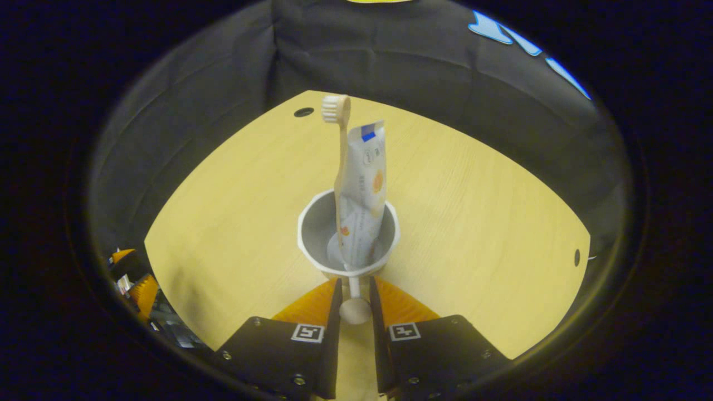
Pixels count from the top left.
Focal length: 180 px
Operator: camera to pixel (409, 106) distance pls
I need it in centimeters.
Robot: 49.9 centimeters
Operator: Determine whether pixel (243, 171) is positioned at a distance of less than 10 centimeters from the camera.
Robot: Nope
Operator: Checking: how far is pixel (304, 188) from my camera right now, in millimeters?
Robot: 292 millimeters
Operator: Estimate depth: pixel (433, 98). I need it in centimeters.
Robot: 41.6 centimeters
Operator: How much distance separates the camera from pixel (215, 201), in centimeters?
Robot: 28.4 centimeters
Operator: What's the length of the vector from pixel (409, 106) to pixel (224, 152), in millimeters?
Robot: 593 millimeters
